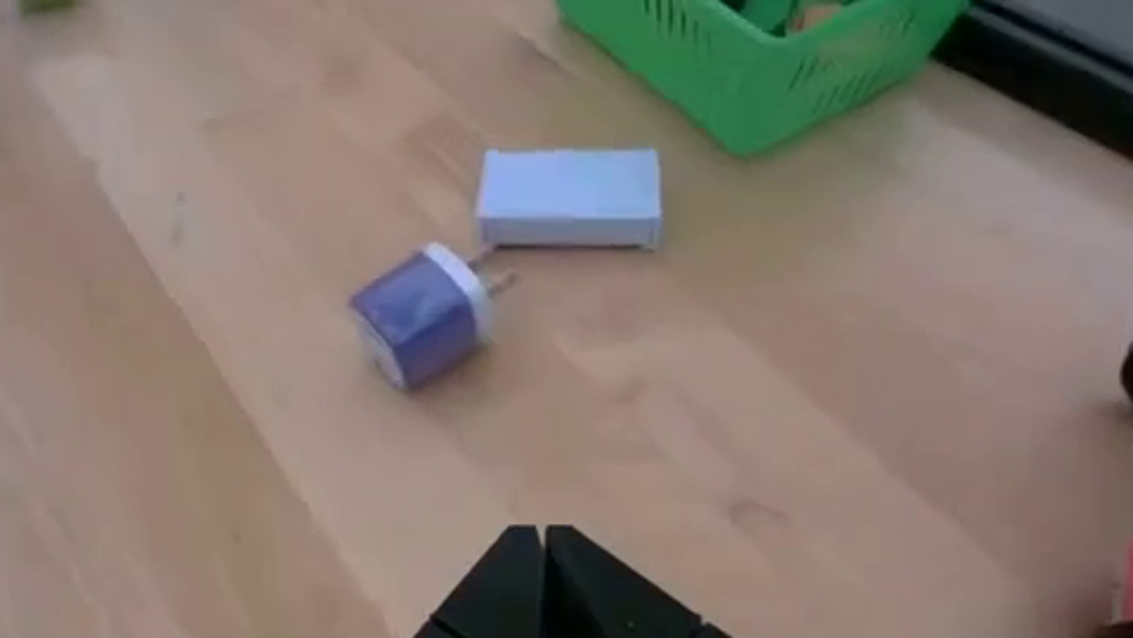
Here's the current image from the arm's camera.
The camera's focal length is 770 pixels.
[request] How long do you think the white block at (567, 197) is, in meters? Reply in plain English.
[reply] Taking its longest dimension, the white block at (567, 197) measures about 0.062 m.
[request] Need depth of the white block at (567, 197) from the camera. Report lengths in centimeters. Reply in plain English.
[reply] From the lens, the white block at (567, 197) is about 26.1 cm away.
